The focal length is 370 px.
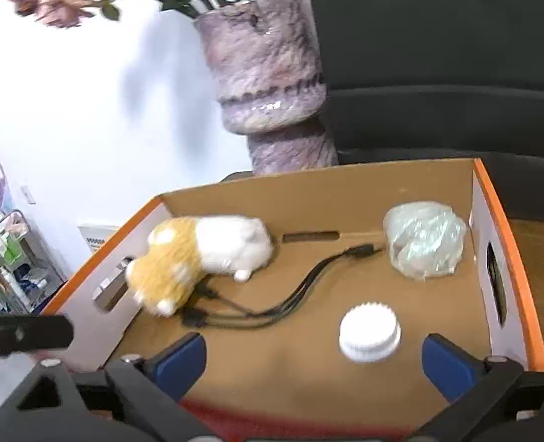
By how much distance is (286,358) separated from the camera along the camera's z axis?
0.794ft

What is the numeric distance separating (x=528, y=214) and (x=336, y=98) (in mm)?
214

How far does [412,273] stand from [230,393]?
6.25 inches

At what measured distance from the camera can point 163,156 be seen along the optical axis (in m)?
0.699

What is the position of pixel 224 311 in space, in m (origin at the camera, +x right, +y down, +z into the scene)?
(-0.041, 0.074, 0.300)

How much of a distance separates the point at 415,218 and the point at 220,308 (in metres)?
0.173

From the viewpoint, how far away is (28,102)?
2.899 feet

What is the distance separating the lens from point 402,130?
32.3cm

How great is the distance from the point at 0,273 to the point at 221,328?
1.538 metres

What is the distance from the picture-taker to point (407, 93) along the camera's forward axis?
30.2 centimetres

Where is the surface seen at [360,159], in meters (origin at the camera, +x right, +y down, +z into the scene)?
(0.087, -0.062, 0.359)

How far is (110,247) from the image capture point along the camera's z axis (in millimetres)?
323

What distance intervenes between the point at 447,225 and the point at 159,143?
0.577m

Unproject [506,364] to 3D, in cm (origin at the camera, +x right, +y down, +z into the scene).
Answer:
(6.0, 3.6, 7.6)

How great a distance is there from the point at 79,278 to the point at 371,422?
254mm

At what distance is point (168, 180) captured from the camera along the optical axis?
0.731 meters

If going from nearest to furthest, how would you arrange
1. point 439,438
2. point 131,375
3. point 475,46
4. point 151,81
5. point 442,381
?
1. point 439,438
2. point 131,375
3. point 442,381
4. point 475,46
5. point 151,81

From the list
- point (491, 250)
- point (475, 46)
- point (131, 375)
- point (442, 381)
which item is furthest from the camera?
point (475, 46)

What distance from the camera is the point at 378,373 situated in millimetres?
209

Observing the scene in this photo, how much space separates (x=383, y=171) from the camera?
0.300 meters

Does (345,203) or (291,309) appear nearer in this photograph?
(291,309)

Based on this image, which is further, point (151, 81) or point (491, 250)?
point (151, 81)

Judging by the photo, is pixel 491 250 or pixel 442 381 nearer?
pixel 442 381
